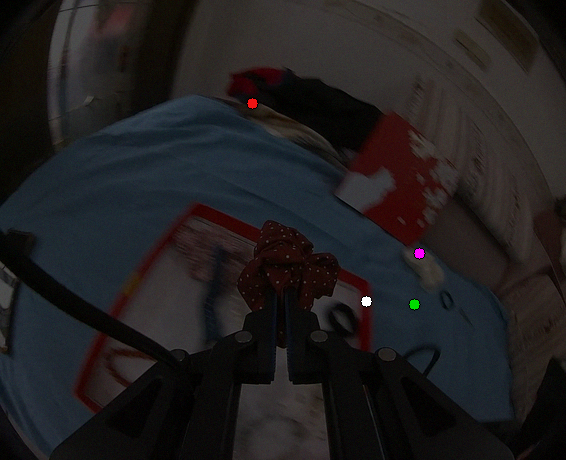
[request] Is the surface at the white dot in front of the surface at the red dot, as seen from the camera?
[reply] yes
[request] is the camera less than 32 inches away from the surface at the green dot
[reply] yes
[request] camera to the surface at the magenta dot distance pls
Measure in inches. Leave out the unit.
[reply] 16.1
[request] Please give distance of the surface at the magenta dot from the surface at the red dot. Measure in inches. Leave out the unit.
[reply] 22.4
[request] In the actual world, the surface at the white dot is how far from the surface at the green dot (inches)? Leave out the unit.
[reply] 6.0
